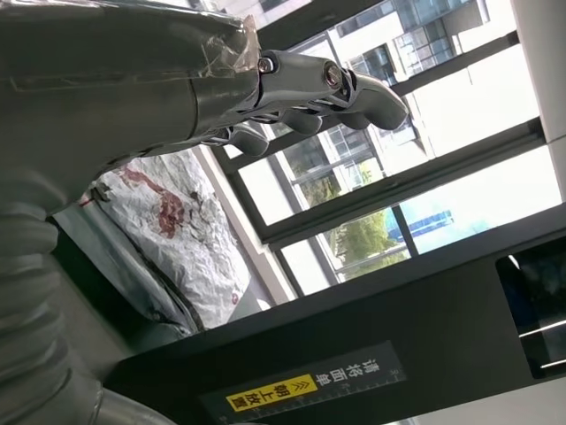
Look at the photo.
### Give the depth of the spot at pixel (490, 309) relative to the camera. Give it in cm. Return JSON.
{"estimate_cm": 33.2}

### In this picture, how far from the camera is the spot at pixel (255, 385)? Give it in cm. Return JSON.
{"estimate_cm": 39.4}

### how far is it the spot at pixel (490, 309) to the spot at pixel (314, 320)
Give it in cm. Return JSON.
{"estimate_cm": 16.1}

